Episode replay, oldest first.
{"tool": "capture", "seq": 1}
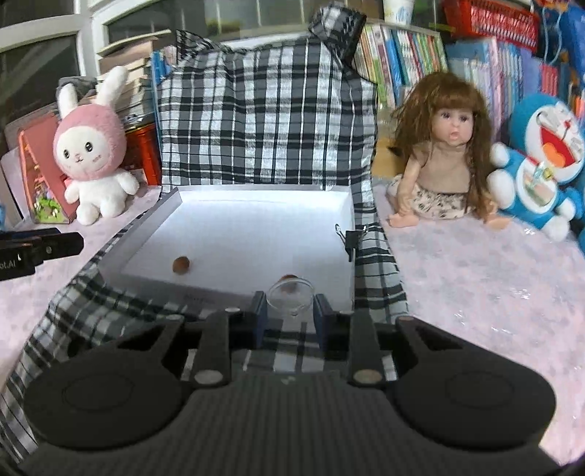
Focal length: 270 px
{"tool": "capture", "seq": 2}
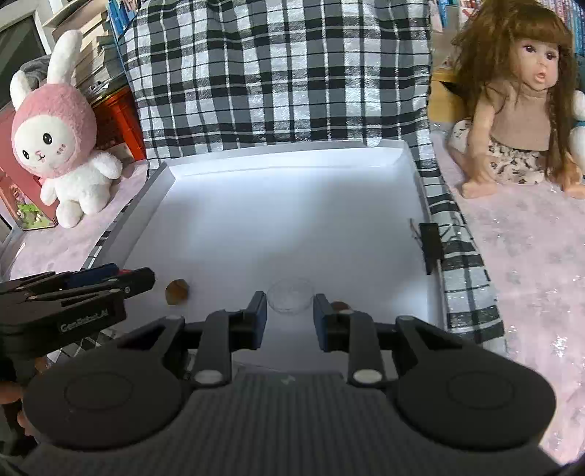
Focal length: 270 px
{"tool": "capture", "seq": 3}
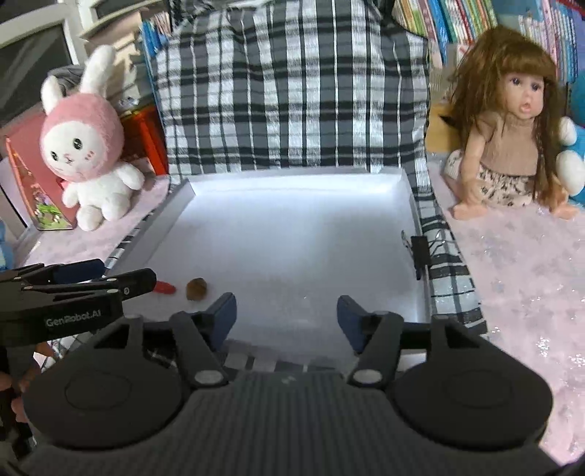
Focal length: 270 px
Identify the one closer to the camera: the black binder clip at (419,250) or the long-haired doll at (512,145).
The black binder clip.
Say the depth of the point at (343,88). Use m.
Around 0.313 m.
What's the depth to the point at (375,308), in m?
Around 0.209 m.
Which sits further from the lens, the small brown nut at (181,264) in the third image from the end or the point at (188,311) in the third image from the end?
The small brown nut at (181,264) in the third image from the end.
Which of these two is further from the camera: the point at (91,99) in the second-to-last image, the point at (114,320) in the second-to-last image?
The point at (91,99) in the second-to-last image.
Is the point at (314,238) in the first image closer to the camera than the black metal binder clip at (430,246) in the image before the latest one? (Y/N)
N.
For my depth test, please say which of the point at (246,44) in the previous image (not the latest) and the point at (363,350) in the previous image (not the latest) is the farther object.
The point at (246,44) in the previous image (not the latest).
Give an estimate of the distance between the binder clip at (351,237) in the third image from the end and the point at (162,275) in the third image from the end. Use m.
Around 0.235 m.
